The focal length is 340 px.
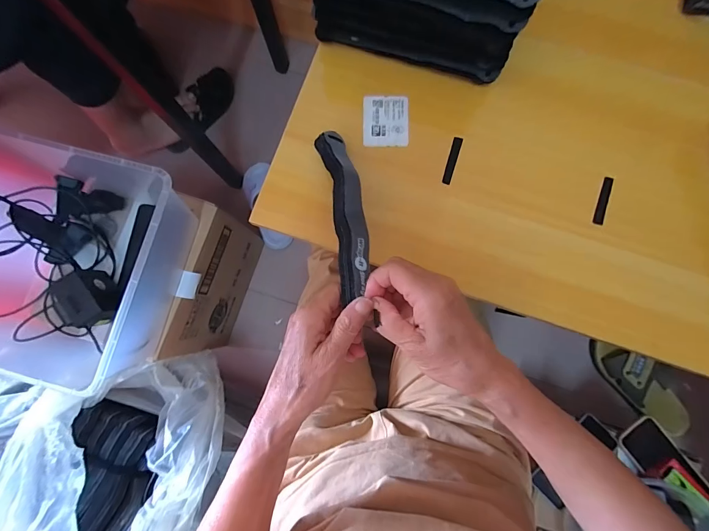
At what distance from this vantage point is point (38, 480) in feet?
1.642

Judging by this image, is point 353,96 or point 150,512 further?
point 150,512

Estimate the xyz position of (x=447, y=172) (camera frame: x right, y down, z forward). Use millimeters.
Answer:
(99, -99, 365)

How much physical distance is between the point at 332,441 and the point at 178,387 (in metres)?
0.354

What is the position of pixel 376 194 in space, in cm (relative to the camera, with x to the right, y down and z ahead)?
(2.3, -7.5, 35.8)

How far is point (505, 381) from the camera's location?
0.791ft

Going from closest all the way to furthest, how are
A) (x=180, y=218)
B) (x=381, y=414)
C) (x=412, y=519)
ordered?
(x=412, y=519)
(x=381, y=414)
(x=180, y=218)

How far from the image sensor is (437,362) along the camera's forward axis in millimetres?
240

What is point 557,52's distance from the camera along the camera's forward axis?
0.397 metres

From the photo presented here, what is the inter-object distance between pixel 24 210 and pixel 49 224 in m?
0.036

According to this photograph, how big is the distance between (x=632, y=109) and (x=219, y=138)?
33.66 inches

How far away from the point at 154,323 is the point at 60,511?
297 mm

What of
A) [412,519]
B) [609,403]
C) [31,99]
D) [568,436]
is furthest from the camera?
[31,99]

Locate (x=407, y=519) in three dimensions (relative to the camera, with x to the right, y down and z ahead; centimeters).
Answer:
(4.4, 20.8, 28.0)

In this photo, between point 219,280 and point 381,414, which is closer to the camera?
point 381,414

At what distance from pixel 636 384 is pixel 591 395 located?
0.089 metres

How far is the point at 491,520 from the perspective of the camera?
0.977 ft

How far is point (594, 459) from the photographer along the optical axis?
24.3 centimetres

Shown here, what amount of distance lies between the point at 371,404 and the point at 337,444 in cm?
7.8

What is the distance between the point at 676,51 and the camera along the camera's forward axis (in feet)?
1.332

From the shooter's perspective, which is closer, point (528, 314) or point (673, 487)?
point (528, 314)

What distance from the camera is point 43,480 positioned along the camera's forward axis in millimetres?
504

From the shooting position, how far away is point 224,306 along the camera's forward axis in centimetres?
75.8
